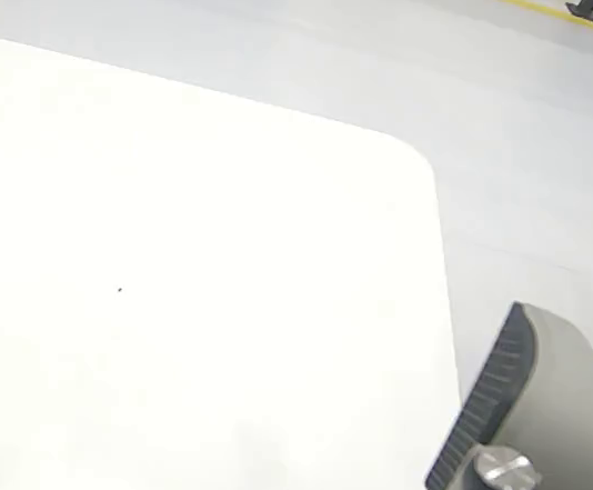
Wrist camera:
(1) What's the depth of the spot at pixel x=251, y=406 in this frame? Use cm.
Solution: 32.0 cm
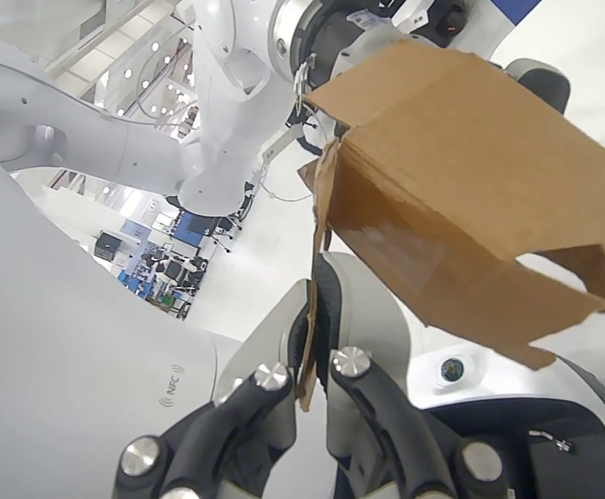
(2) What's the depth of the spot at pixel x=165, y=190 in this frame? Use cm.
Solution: 46.8 cm
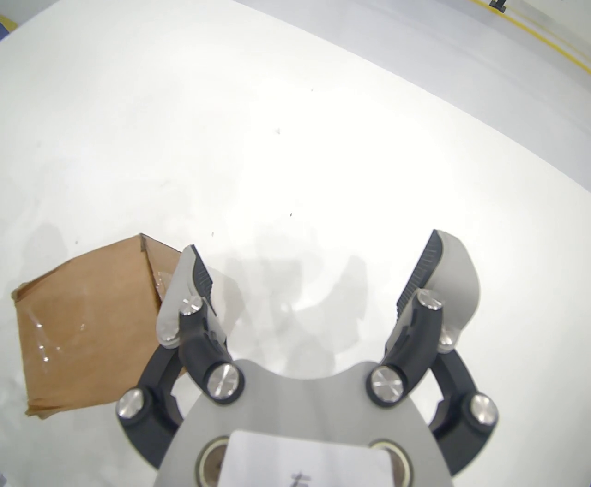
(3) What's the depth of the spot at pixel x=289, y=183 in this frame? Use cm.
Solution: 23.6 cm
